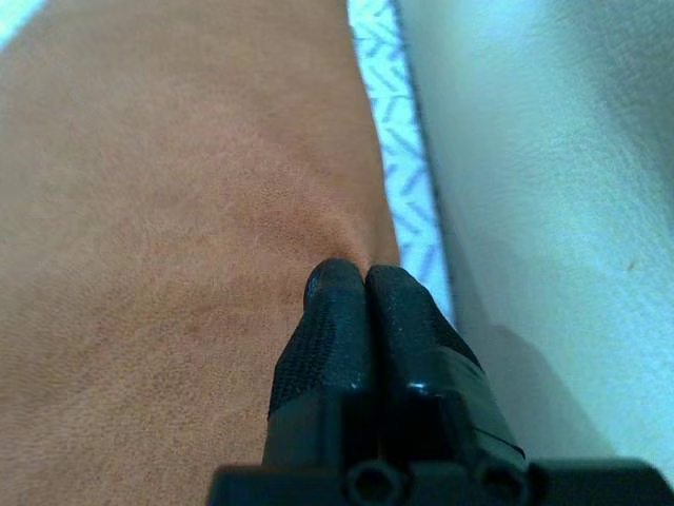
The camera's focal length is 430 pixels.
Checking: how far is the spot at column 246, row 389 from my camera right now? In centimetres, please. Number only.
9.6
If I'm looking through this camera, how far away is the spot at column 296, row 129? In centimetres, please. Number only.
13.5
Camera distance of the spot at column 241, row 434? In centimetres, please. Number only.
9.2
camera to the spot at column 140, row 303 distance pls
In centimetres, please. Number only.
10.4
